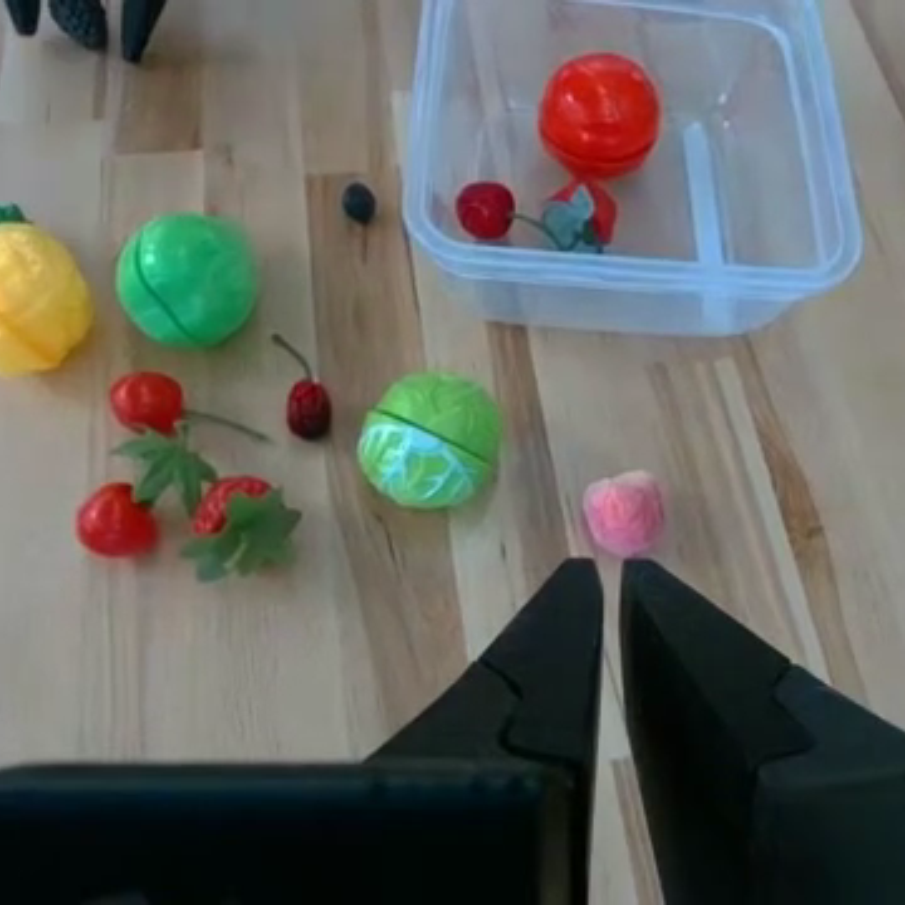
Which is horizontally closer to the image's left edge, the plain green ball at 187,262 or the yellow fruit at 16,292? the yellow fruit
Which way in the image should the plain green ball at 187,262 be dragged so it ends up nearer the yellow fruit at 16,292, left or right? left
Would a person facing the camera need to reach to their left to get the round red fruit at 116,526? no
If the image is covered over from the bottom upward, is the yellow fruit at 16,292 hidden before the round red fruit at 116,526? no
